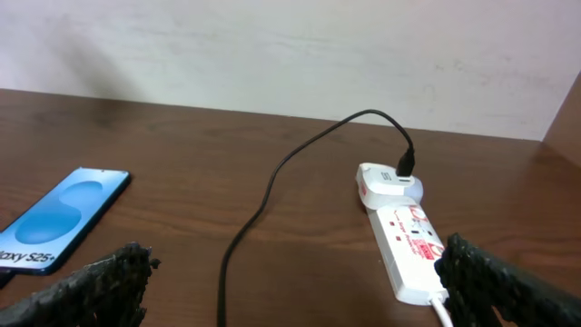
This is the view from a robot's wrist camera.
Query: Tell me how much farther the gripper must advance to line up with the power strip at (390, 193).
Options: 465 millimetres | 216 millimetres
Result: 216 millimetres
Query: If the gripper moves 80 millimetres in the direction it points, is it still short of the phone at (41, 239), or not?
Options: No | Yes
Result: Yes
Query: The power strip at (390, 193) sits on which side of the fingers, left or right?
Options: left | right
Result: right
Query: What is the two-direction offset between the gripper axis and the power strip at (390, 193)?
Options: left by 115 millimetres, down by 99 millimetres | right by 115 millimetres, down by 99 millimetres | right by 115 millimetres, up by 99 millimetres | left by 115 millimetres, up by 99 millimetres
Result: right by 115 millimetres, down by 99 millimetres
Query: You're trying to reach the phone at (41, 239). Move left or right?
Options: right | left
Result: left
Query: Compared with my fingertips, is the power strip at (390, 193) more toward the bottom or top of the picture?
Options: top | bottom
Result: top
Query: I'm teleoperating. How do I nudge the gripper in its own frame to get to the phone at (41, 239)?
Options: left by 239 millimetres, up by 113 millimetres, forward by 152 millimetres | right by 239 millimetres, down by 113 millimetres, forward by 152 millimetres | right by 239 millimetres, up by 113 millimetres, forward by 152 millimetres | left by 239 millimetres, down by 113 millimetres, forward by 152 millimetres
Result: left by 239 millimetres, down by 113 millimetres, forward by 152 millimetres
